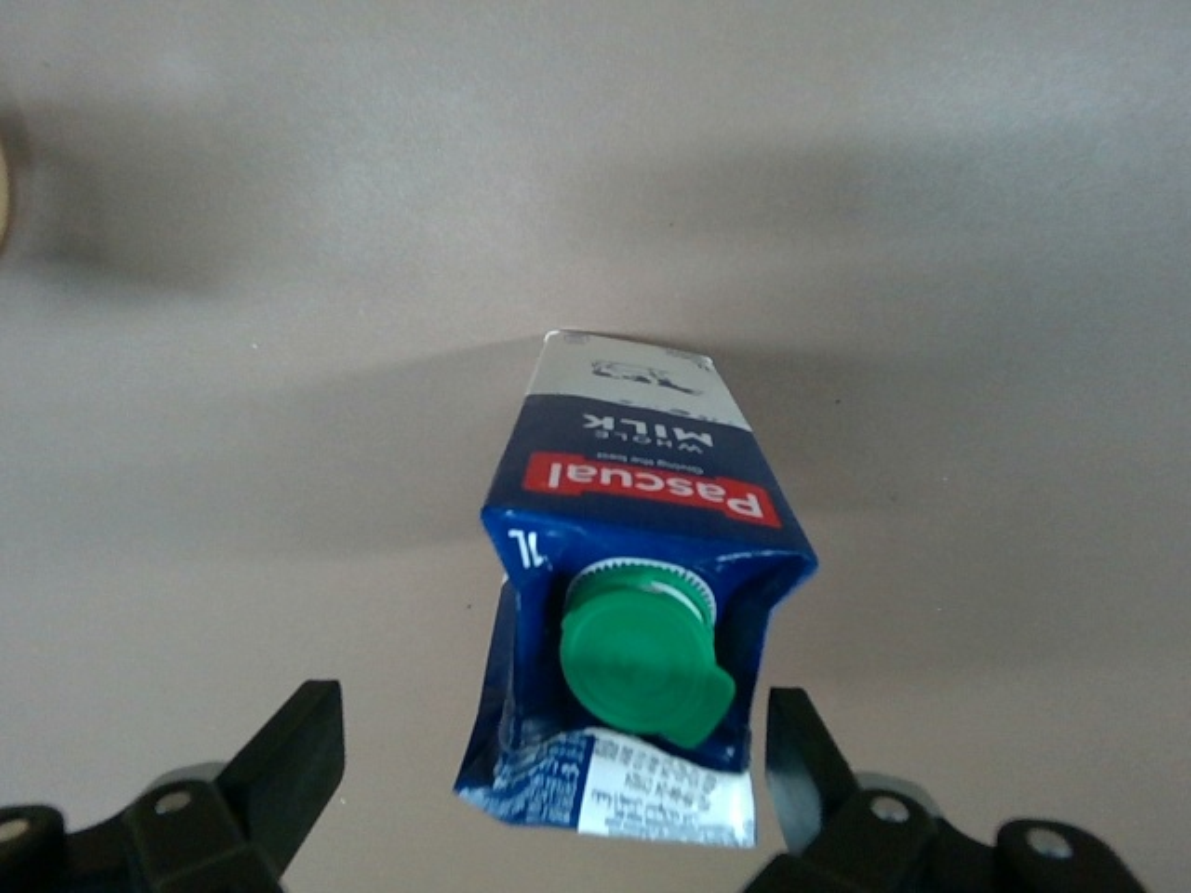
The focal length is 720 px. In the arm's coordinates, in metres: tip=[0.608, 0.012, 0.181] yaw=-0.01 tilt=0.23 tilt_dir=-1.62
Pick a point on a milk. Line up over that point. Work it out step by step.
Milk: pixel (626, 613)
Spot straight below the gripper: (556, 727)
Offset right in the picture ~ 0.016 m
Offset up in the picture ~ 0.038 m
Picture right, in the arm's axes = (cos(yaw), sin(yaw)) = (cos(-0.01), sin(-0.01)) = (1.000, -0.010)
Picture up, in the arm's axes = (-sin(yaw), cos(yaw)) = (0.010, 1.000)
Move = offset right * picture right + offset up * picture up = 0.016 * (1.000, -0.010) + 0.038 * (0.010, 1.000) = (0.016, 0.038) m
Target = tip + move = (0.608, 0.012) + (0.016, 0.038) = (0.624, 0.050) m
Distance to move = sqrt(0.016**2 + 0.038**2) = 0.041 m
Already lined up (within 0.02 m)? 0.041 >= 0.02, so no
